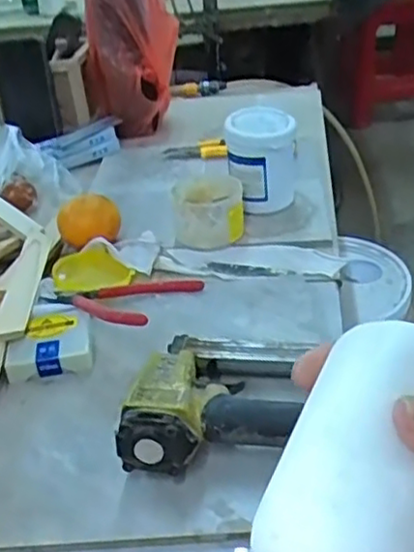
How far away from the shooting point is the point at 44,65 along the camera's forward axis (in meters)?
0.969

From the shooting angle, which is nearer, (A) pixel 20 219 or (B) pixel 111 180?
(A) pixel 20 219

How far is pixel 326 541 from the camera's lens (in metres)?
0.198

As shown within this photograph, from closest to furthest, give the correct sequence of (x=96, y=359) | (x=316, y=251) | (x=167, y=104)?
(x=96, y=359) < (x=316, y=251) < (x=167, y=104)

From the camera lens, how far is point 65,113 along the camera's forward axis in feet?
3.336

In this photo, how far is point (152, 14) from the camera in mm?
998

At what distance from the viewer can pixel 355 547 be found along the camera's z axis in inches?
7.77

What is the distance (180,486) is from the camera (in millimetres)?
469

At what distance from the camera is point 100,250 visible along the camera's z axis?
71.8 cm

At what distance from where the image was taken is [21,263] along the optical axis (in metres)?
0.683

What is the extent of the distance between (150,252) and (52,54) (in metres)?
0.450

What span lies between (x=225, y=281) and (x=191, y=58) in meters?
2.024

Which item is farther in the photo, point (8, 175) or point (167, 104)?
point (167, 104)

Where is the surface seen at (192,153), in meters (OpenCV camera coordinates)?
(-0.021, -0.170, 0.957)

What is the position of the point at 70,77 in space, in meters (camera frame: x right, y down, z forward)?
(-0.197, -0.284, 0.986)

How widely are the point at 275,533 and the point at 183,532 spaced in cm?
25.2

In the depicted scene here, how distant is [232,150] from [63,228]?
0.674 ft

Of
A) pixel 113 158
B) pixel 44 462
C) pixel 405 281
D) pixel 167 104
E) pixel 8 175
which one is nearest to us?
pixel 44 462

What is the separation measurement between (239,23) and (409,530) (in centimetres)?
180.4

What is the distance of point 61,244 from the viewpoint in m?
0.751

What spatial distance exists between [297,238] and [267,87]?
1.980ft

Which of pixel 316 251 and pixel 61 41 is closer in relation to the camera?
pixel 316 251

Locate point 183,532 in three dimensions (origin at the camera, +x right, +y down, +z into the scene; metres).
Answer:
(-0.015, 0.166, 0.438)
